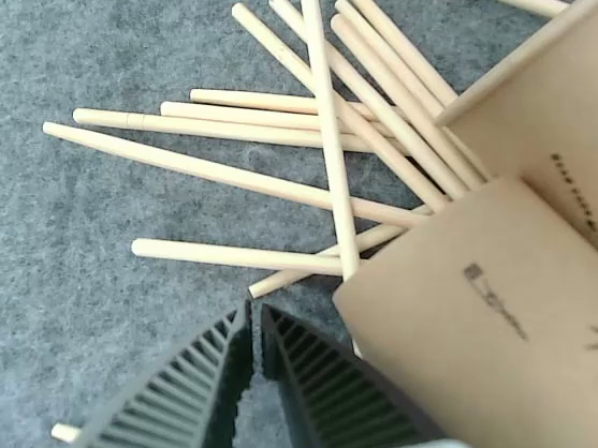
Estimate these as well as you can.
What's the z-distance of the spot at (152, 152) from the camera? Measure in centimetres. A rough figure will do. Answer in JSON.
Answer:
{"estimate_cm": 17}
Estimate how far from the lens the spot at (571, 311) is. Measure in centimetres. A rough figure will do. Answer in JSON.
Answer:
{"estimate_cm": 10}
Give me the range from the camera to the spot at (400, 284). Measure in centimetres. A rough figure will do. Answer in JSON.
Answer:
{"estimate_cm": 10}
